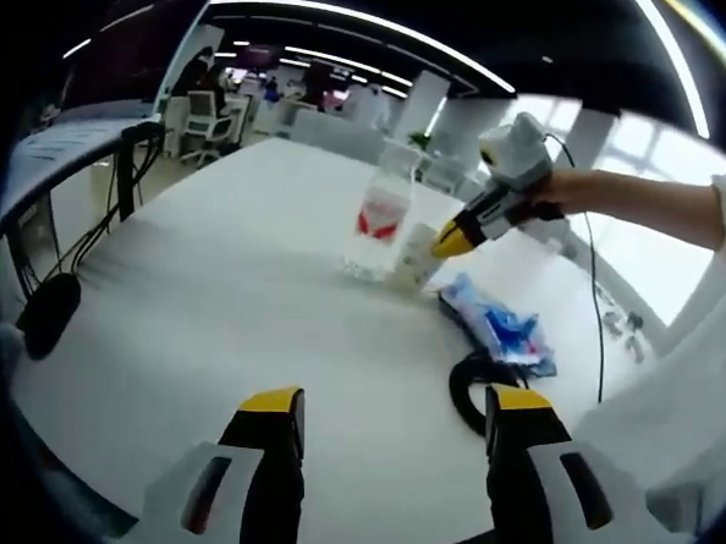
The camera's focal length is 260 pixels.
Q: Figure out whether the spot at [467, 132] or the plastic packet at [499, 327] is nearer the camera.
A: Pretty sure it's the plastic packet at [499, 327].
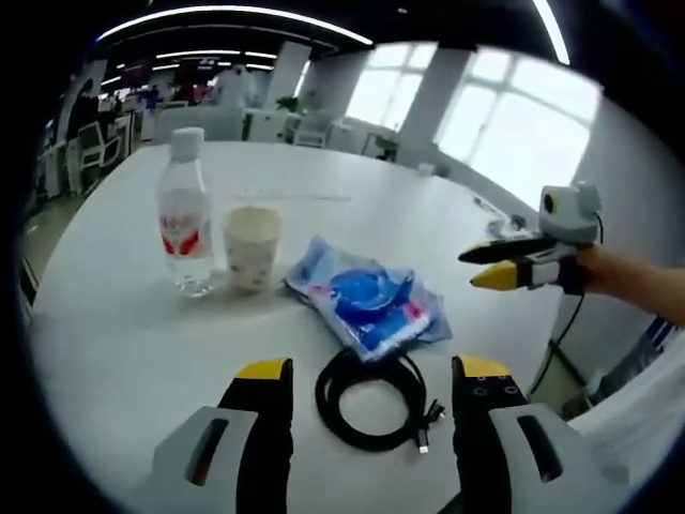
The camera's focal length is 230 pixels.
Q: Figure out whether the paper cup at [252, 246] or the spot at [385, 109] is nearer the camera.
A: Pretty sure it's the paper cup at [252, 246].
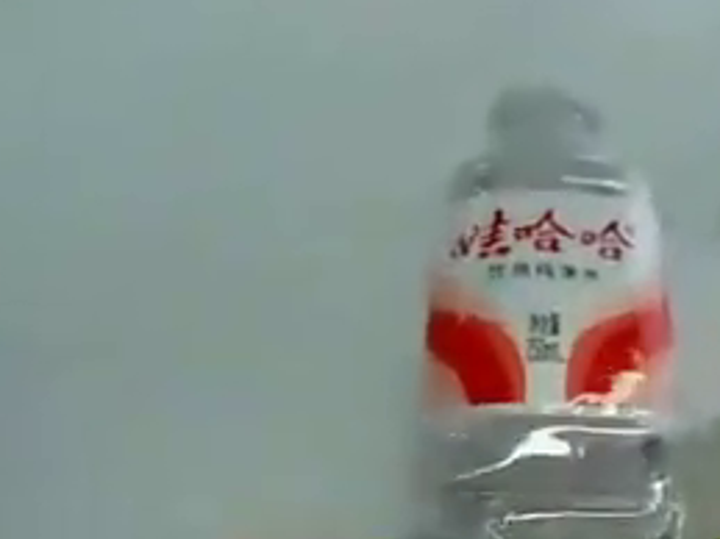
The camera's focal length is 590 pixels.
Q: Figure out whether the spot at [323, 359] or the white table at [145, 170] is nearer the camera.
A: Pretty sure it's the spot at [323, 359].
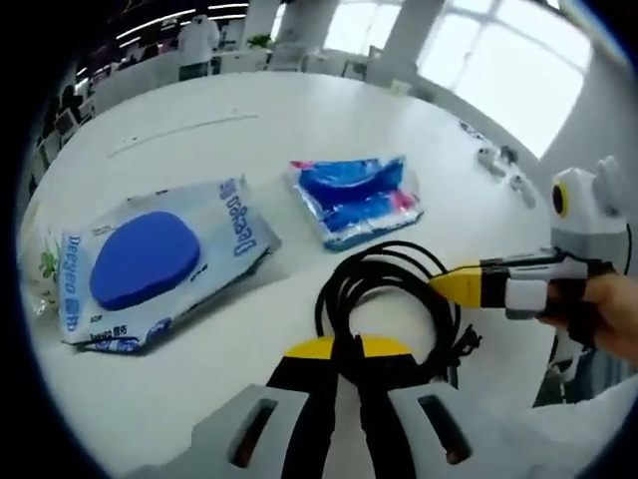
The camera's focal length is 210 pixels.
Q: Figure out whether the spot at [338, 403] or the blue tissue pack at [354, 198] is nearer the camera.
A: Pretty sure it's the spot at [338, 403].
